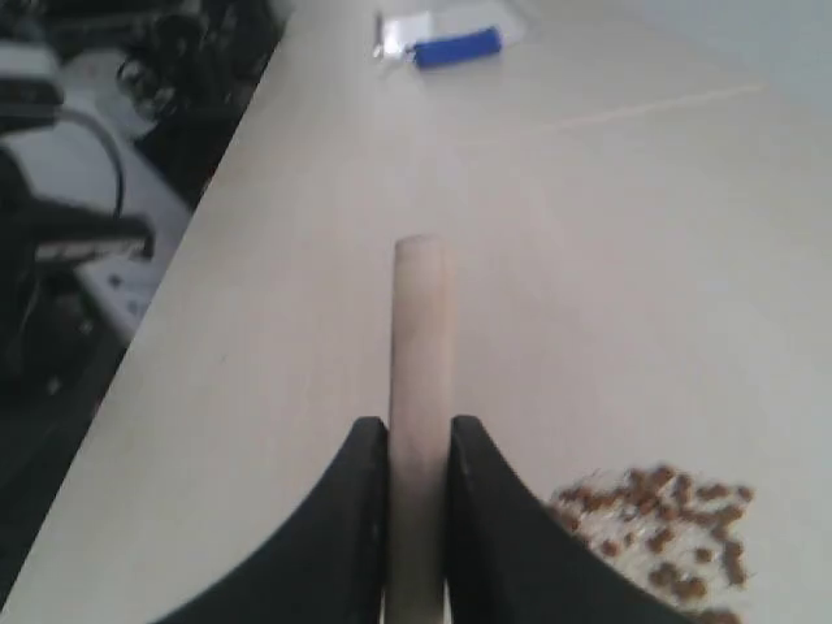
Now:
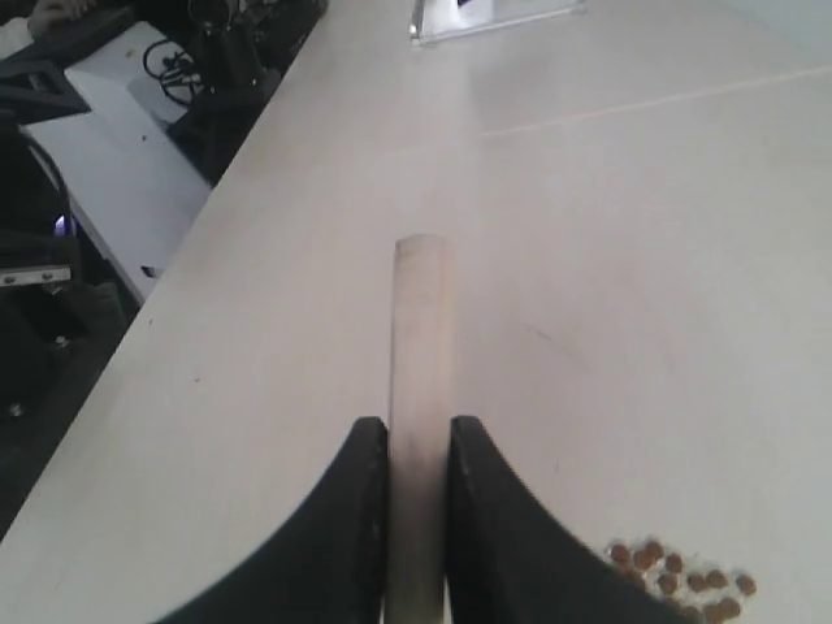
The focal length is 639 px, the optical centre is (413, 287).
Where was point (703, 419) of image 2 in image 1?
[693, 368]
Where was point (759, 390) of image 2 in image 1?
[737, 343]
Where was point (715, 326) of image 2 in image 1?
[694, 295]
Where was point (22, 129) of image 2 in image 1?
out of view
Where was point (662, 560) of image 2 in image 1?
[673, 479]
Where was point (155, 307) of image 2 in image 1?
[164, 302]
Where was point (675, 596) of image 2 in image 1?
[687, 505]
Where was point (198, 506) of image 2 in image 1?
[243, 469]
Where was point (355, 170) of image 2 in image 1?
[343, 175]
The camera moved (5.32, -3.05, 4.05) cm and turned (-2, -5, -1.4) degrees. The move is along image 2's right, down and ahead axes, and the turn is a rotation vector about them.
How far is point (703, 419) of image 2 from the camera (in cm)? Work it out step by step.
Match in image 1: (693, 368)
Lens distortion: small
Without the rotation = (693, 368) rotated by (2, 5, 1.4) degrees = (759, 356)
Shift in y = 356 - 419 = -63 px
Pixels from centre = 356 - 287 = 69 px
Depth = (focal length · move down - pixels from centre · move ahead) / shift = (639 · (-3.05) - 69 · 4.05) / (-63) = (-1948.95 - 279.45) / (-63) = -2228.4 / (-63) = 35.4 cm
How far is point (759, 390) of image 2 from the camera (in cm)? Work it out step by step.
Match in image 1: (737, 343)
Lens distortion: small
Without the rotation = (737, 343) rotated by (2, 5, 1.4) degrees = (808, 332)
Shift in y = 332 - 390 = -58 px
Pixels from centre = 332 - 287 = 45 px
Depth = (focal length · move down - pixels from centre · move ahead) / shift = (639 · (-3.05) - 45 · 4.05) / (-58) = (-1948.95 - 182.25) / (-58) = -2131.2 / (-58) = 36.7 cm
